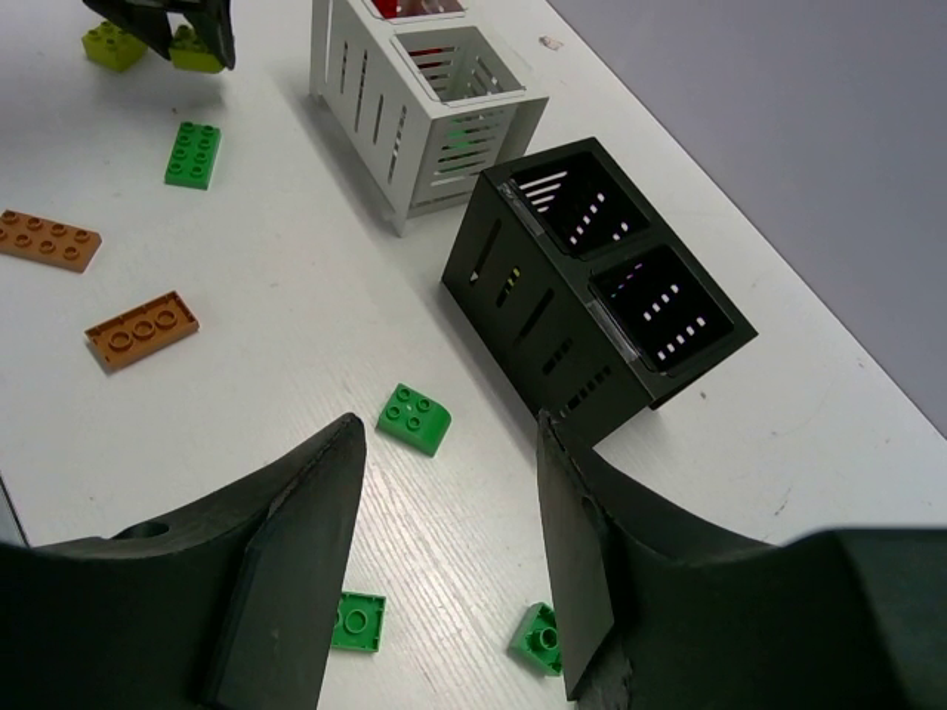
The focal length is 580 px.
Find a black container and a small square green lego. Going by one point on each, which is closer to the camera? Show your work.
Black container: at (597, 311), depth ≈ 35.6 cm
Small square green lego: at (412, 417), depth ≈ 40.9 cm
Depths: 35.6 < 40.9
Answer: black container
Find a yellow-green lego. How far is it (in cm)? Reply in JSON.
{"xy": [110, 45], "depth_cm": 49.3}
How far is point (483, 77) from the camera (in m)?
0.47
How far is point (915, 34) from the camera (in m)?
0.47
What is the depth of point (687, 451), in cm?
48.3
